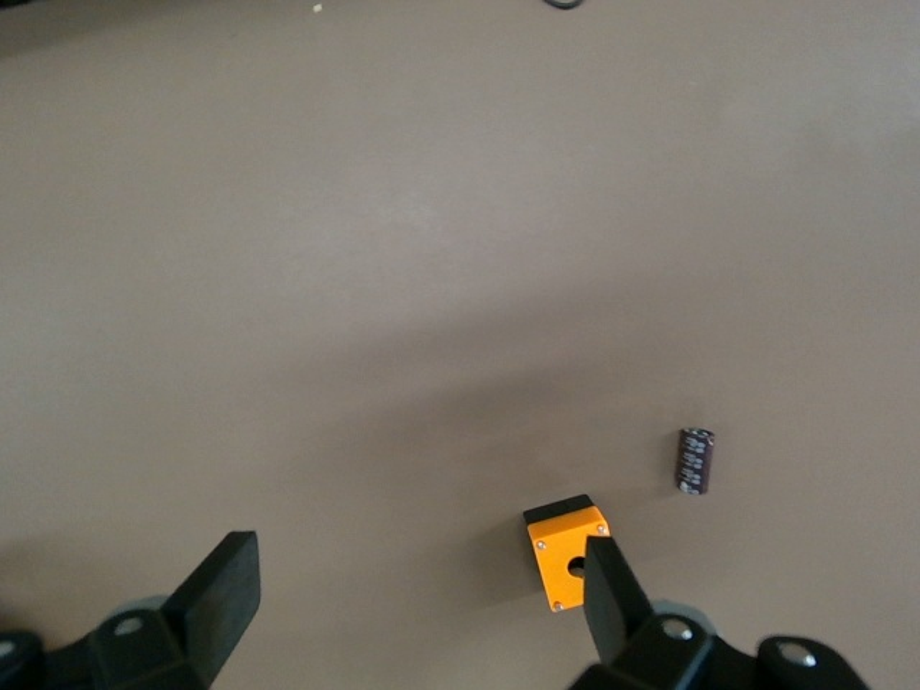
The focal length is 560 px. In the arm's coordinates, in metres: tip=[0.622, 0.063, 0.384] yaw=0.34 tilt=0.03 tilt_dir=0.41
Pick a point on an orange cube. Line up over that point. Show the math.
Orange cube: pixel (565, 554)
Spot straight below the gripper: (436, 363)
Offset right in the picture: about 0.119 m
Offset up in the picture: about -0.177 m
Picture right, in the arm's axes = (cos(yaw), sin(yaw)) = (cos(0.34), sin(0.34)) = (0.943, 0.333)
Picture up, in the arm's axes = (-sin(yaw), cos(yaw)) = (-0.333, 0.943)
Move = offset right * picture right + offset up * picture up = 0.119 * (0.943, 0.333) + (-0.177) * (-0.333, 0.943) = (0.171, -0.127) m
New position = tip + move = (0.622, 0.063) + (0.171, -0.127) = (0.793, -0.064) m
Distance to move = sqrt(0.171^2 + (-0.127)^2) = 0.213 m
Already lined up (within 0.02 m)? 0.213 >= 0.02, so no
